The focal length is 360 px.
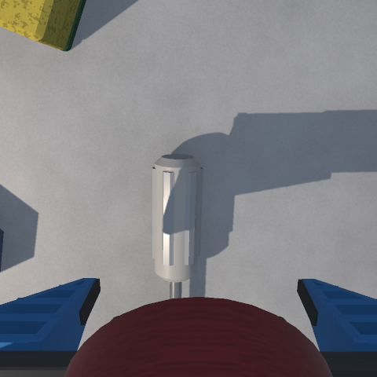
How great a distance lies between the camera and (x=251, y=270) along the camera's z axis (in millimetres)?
185

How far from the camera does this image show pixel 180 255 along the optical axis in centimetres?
16.0

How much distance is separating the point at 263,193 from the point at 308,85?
0.177 feet

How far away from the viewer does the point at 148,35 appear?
0.157 meters

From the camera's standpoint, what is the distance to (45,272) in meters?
0.184

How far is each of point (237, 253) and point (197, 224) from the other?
0.109 ft

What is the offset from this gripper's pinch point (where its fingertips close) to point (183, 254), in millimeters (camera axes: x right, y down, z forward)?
(-6, -6, 27)

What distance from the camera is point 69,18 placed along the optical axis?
143 mm

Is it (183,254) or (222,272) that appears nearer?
(183,254)

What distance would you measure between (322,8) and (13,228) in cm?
17.4

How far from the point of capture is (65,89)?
0.534 ft

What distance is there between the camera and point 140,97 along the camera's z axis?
0.164 m

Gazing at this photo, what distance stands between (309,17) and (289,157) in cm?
6.1

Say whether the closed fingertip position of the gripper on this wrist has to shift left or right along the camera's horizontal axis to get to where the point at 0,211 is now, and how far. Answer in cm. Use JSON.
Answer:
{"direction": "left", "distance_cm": 9.3}

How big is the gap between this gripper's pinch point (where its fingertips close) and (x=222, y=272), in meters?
0.054

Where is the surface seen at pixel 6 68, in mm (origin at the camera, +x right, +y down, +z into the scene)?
(-79, -52, 160)

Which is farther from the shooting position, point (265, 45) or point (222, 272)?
point (222, 272)

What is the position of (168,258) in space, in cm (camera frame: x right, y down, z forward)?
(-0.9, 3.0, 16.0)

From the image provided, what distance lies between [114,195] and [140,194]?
1.2cm

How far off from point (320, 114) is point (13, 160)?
143 millimetres

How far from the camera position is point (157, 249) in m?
0.164

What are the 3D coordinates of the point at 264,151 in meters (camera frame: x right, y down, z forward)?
(0.036, -0.018, 0.170)

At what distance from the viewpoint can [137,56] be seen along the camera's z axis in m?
0.159
